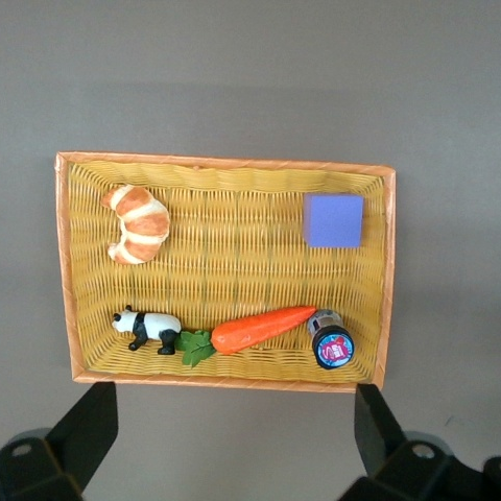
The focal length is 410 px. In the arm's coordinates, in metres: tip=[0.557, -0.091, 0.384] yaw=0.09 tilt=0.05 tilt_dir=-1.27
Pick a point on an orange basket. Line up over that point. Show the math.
Orange basket: pixel (227, 162)
Going straight down, the gripper lands at: (250, 262)
Gap right in the picture ≈ -0.023 m
Gap up in the picture ≈ 0.127 m
Picture right, in the arm's axes = (cos(yaw), sin(yaw)) = (cos(0.09), sin(0.09)) = (0.996, 0.090)
Picture up, in the arm's axes = (-sin(yaw), cos(yaw)) = (-0.090, 0.996)
Move = gap right · picture right + gap up · picture up = -0.023 · (0.996, 0.090) + 0.127 · (-0.090, 0.996) = (-0.034, 0.124) m
Target = tip + move = (0.557, -0.091) + (-0.034, 0.124) = (0.523, 0.033) m
Length of the move = √((-0.034)² + 0.124²) = 0.129 m
Lined up before moving (within 0.02 m)? 0.129 ≥ 0.02, so no
